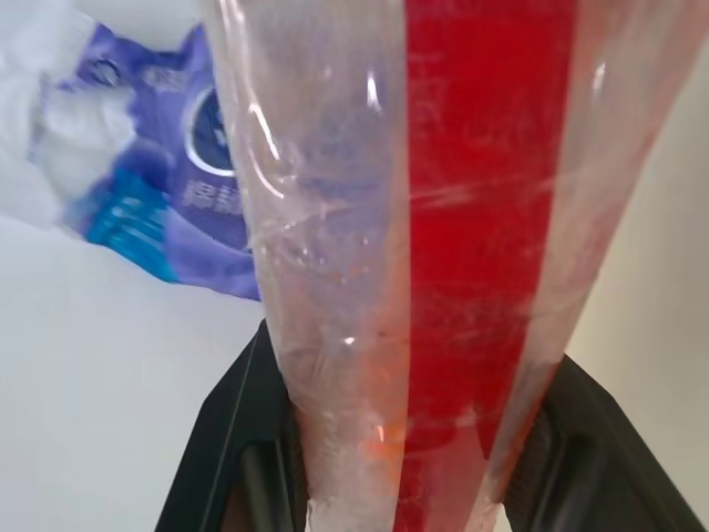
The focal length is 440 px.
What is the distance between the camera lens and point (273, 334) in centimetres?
6.6

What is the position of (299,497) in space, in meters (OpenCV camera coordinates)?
(-0.009, 0.035, 0.067)

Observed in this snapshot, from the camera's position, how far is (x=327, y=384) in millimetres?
63

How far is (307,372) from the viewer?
64mm

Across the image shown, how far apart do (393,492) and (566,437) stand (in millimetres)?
27

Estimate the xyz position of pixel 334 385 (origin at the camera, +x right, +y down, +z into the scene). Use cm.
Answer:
(-0.3, 1.7, 6.3)

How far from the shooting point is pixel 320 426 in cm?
6.5

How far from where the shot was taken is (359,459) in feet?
0.215

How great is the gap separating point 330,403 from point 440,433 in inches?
0.64

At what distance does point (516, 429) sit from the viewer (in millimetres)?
64

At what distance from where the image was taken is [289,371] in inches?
2.55

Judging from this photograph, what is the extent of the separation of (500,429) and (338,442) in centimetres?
2.4

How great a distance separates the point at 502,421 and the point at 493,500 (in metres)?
0.016

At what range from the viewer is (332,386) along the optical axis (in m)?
0.063

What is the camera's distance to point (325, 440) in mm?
65

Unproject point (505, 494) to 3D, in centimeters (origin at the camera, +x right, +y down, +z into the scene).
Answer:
(2.4, 3.6, 6.9)

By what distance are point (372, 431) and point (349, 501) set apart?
0.052 ft
